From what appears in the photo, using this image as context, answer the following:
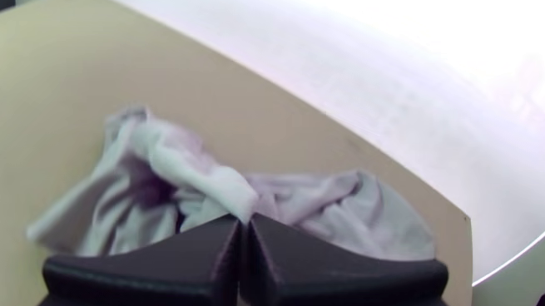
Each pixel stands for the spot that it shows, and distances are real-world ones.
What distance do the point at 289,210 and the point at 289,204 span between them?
1.1cm

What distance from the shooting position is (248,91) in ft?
1.637

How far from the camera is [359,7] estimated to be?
44.4 cm

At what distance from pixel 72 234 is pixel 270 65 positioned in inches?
19.04

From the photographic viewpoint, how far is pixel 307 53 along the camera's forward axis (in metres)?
0.526

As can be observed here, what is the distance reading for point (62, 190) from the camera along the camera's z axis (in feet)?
0.797

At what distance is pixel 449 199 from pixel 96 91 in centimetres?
70.1

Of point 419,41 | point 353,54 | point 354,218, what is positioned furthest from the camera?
point 353,54

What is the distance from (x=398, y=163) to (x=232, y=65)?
37.7 cm

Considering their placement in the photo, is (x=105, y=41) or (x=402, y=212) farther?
(x=105, y=41)

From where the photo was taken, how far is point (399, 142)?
0.532m

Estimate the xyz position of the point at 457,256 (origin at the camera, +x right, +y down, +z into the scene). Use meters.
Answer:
(0.317, 0.176, 0.388)

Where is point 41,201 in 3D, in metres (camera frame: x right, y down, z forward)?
(-0.238, 0.054, 0.222)

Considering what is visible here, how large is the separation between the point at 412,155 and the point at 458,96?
0.153 meters

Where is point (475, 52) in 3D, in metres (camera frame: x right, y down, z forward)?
(0.362, -0.169, 0.386)

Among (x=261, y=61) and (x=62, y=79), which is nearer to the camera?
(x=62, y=79)

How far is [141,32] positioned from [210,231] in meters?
0.599

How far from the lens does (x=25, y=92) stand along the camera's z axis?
305 mm

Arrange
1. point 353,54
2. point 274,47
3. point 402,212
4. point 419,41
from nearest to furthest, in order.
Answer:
1. point 402,212
2. point 419,41
3. point 353,54
4. point 274,47

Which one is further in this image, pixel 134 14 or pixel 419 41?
pixel 134 14

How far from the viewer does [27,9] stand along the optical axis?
0.472m

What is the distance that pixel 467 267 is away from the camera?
378 millimetres

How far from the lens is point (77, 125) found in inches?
12.09
